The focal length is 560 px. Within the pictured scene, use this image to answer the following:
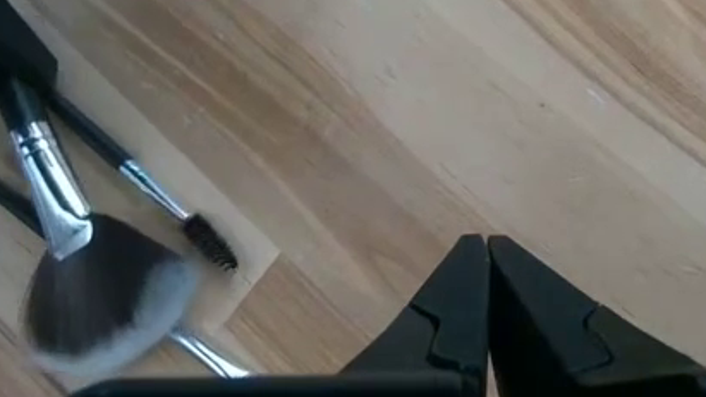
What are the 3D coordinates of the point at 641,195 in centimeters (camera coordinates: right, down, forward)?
(7.9, -0.1, 14.4)

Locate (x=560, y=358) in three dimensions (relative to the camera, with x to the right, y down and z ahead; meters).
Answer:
(0.023, 0.018, 0.061)

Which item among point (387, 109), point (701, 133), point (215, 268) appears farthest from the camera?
point (215, 268)

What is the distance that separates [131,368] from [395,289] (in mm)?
97

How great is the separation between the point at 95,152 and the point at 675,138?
0.618 ft

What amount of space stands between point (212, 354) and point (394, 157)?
8.7 centimetres

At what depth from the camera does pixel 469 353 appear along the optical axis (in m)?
0.062

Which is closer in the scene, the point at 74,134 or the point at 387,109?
the point at 387,109

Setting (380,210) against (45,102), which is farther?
(45,102)

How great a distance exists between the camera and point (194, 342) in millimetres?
193

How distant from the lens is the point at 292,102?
181mm

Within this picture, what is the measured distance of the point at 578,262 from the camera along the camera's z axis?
15.0 centimetres

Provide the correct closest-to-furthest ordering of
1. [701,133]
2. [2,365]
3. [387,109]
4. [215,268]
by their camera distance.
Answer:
[701,133] < [387,109] < [215,268] < [2,365]

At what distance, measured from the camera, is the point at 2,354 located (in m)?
0.222

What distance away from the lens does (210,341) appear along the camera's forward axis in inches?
7.56

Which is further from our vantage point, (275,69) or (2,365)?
(2,365)

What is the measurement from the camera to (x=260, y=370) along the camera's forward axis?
18.6 centimetres

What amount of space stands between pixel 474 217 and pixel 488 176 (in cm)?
1.3

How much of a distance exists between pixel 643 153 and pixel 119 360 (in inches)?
6.92

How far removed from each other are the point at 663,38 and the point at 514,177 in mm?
57

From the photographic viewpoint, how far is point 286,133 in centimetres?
18.2

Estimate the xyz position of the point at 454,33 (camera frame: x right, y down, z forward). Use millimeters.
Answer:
(30, -49, 162)

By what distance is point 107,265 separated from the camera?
0.636ft
